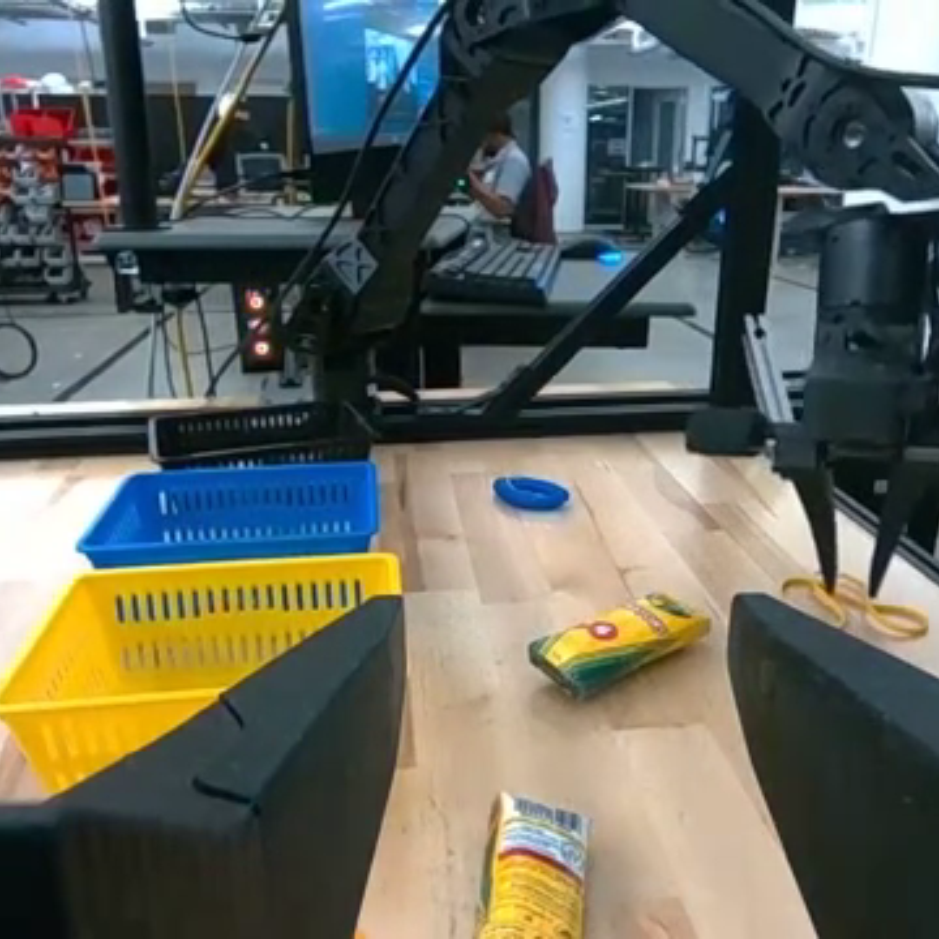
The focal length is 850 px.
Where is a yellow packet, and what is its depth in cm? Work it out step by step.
Pixel: (538, 833)
Opposite edges: (487, 865), (583, 870)
Apparent span = √((583 − 487)² + (870 − 865)²) = 96 px
Physical span ≈ 3.2 cm
Distance = focal length × physical span / apparent span = 850 × 3.2 / 96 = 28.3 cm
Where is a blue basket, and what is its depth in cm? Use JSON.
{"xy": [186, 517], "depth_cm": 53.1}
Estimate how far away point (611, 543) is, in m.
0.561
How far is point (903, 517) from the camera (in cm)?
44.8
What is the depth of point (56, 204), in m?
4.714
